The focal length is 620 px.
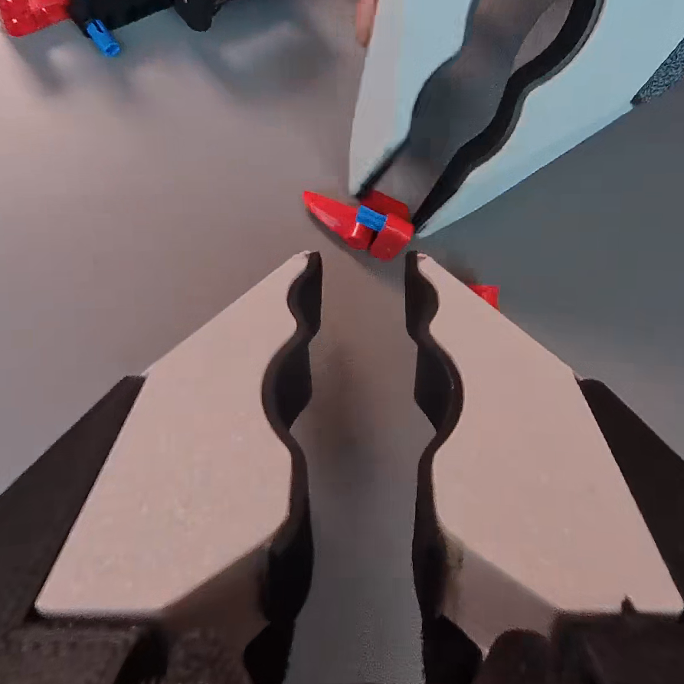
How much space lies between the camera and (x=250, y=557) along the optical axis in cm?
7.1

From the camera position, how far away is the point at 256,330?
107 mm

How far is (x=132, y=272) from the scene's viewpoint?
16.0cm

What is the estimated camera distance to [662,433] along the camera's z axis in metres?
0.191

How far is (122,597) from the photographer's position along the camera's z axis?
0.219 feet

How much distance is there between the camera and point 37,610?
6.6cm

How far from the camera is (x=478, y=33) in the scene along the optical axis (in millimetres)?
209

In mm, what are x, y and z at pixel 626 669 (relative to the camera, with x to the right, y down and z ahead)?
(28, 31, 59)

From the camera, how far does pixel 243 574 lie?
0.229ft

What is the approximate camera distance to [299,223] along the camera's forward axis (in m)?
0.176
